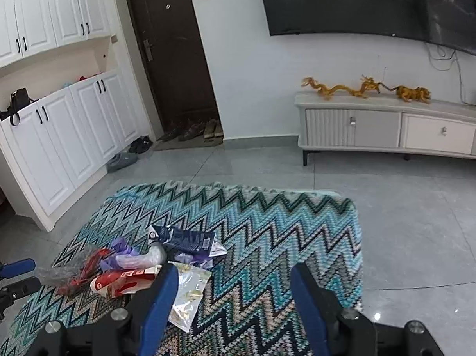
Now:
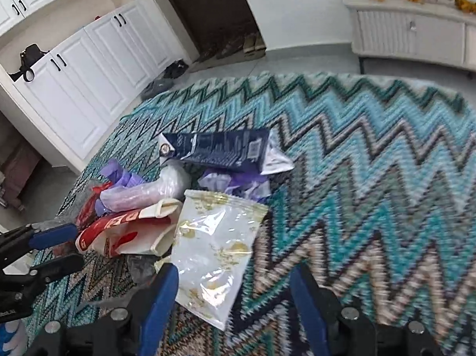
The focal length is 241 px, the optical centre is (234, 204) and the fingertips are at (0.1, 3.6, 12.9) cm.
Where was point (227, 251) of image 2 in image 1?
[190, 293]
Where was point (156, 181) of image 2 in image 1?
[147, 254]
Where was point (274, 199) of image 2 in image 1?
[215, 269]
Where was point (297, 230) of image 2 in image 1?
[227, 285]
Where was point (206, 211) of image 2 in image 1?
[180, 273]
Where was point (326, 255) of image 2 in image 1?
[241, 297]
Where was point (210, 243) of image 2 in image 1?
[181, 289]
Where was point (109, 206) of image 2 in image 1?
[120, 265]
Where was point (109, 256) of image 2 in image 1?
[112, 297]
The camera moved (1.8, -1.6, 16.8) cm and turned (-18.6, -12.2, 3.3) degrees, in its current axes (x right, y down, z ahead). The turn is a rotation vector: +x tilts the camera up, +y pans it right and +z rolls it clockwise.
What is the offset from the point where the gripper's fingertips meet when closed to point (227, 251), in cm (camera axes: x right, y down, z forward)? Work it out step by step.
In image 1: (190, 293)
Lens distortion: too large to triangulate
Depth by eye ≈ 16.3 cm
Right of the camera = (x − centre x) × depth ÷ focal length = (227 − 234) × 16.3 ÷ 241 = -0.5 cm
Down from the camera = (y − centre y) × depth ÷ focal length = (251 − 204) × 16.3 ÷ 241 = 3.2 cm
Offset = (right, down, depth) − fingertips = (-0.5, 3.2, 16.3) − (0.1, 3.6, 12.9) = (-0.6, -0.4, 3.4) cm
Would the fingertips close on that exact spot? no
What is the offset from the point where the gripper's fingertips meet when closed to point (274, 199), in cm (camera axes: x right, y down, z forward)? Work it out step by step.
In image 1: (215, 269)
Lens distortion: too large to triangulate
Depth by eye ≈ 19.8 cm
Right of the camera = (x − centre x) × depth ÷ focal length = (274 − 234) × 19.8 ÷ 241 = 3.3 cm
Down from the camera = (y − centre y) × depth ÷ focal length = (199 − 204) × 19.8 ÷ 241 = -0.4 cm
Offset = (right, down, depth) − fingertips = (3.3, -0.4, 19.8) − (0.1, 3.6, 12.9) = (3.2, -4.0, 6.9) cm
Would the fingertips close on that exact spot? no
